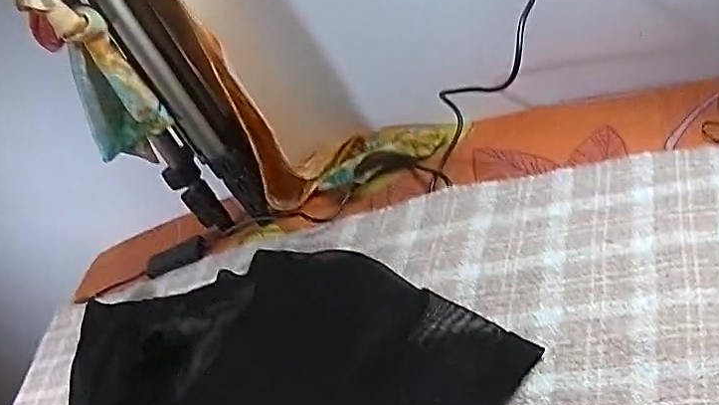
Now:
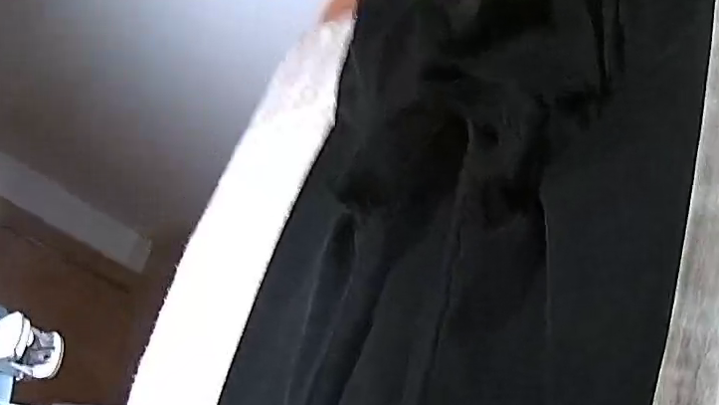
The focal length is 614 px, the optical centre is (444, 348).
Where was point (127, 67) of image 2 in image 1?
out of view
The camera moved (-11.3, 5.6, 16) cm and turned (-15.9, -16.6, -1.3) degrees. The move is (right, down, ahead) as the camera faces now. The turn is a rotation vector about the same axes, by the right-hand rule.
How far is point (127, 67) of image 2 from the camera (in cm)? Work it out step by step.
Match in image 1: out of view, so can't triangulate
Depth ≈ 73.4 cm
